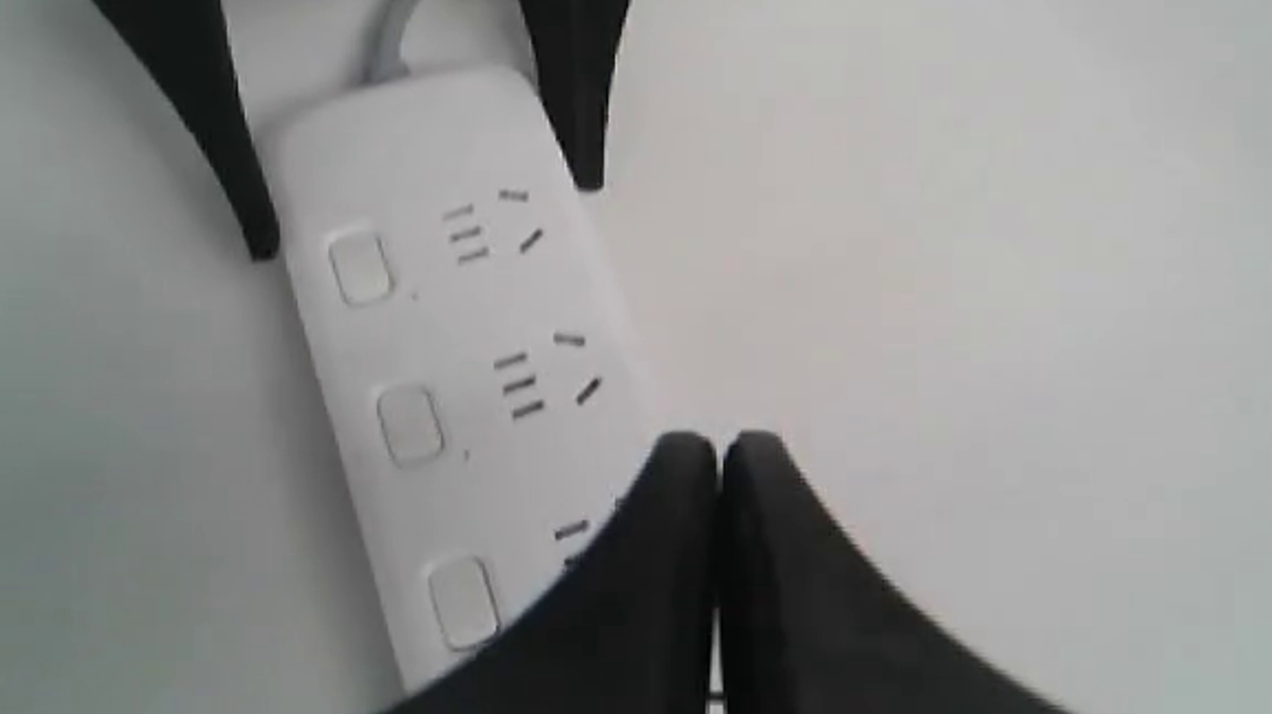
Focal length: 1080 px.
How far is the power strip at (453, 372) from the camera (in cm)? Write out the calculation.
Real span ~ 6.9 cm
Edge pixels: (329, 407), (626, 324)
Apparent span = sqrt((626 - 329)**2 + (407 - 324)**2) = 308 px
Depth = focal length * real span / apparent span = 1080 * 6.9 / 308 = 24.2 cm
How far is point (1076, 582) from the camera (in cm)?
26.3
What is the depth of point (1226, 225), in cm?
30.6
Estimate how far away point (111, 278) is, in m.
0.276
